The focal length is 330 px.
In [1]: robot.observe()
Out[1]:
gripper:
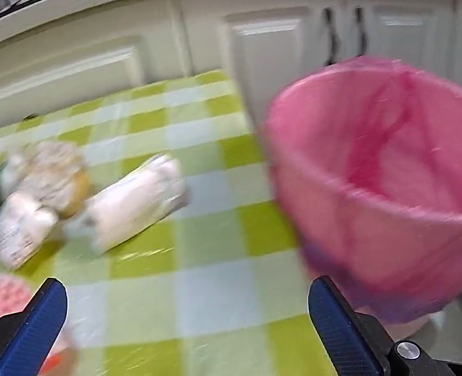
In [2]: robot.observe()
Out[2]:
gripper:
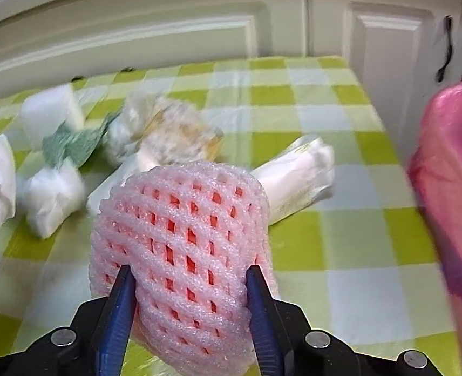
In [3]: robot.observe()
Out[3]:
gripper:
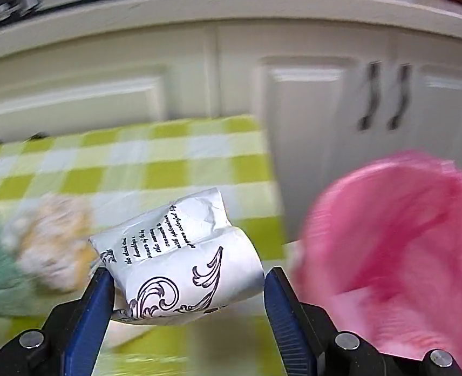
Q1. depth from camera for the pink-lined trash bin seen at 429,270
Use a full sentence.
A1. From where the picture was taken, the pink-lined trash bin seen at 429,270 is about 0.34m away.

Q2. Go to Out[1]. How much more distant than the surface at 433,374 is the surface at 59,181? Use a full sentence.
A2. The depth offset of the surface at 59,181 relative to the surface at 433,374 is 0.23m.

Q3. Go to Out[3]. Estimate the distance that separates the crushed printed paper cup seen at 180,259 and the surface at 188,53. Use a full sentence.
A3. A straight line from the crushed printed paper cup seen at 180,259 to the surface at 188,53 would be 0.41m long.

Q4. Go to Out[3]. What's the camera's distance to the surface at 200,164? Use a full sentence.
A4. Seen from the camera, the surface at 200,164 lies at a depth of 0.42m.

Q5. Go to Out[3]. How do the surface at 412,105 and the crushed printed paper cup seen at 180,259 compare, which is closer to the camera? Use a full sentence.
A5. Of the surface at 412,105 and the crushed printed paper cup seen at 180,259, the one in front from the camera's view is the crushed printed paper cup seen at 180,259.

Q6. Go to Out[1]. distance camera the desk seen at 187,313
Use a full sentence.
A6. In camera coordinates, the desk seen at 187,313 has a depth of 0.22m.

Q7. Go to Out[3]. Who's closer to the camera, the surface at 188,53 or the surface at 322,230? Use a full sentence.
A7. Measured from the camera, the closer of the surface at 188,53 and the surface at 322,230 is the surface at 322,230.

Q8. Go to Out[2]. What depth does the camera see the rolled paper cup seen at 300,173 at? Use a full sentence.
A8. As far as I can tell, the rolled paper cup seen at 300,173 is 0.24m from the camera.

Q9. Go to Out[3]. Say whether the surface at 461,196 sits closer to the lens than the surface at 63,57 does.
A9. Yes.

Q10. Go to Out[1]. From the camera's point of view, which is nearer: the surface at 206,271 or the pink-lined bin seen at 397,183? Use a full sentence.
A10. Of the surface at 206,271 and the pink-lined bin seen at 397,183, the camera is closer to the surface at 206,271.

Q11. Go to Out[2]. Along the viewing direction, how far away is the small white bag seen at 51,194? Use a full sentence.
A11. Along the camera's viewing axis, the small white bag seen at 51,194 is 0.24m out.

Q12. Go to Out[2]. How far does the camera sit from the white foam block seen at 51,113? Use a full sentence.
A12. The camera is separated from the white foam block seen at 51,113 by 0.34m.

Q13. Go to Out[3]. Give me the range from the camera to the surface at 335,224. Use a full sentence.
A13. The surface at 335,224 has a depth from the camera of 0.30m.

